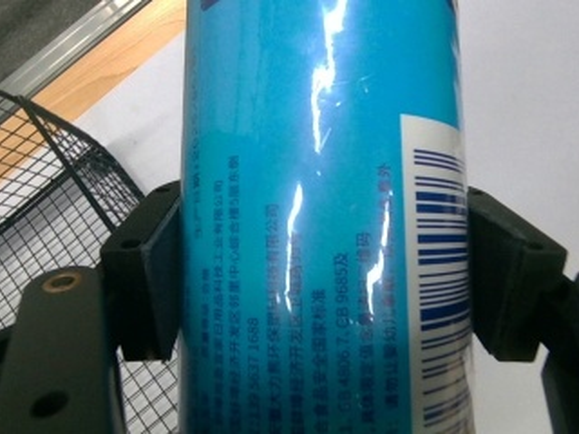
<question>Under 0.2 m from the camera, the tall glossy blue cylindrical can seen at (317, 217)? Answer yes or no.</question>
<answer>yes</answer>
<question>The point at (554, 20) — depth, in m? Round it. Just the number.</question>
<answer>0.32</answer>
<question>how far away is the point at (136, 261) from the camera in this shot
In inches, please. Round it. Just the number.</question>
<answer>3</answer>
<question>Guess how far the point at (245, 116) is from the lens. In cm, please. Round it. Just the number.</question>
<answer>7</answer>
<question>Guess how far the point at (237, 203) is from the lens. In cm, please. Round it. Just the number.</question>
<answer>7</answer>
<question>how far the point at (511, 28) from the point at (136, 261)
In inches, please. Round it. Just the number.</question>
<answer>14</answer>
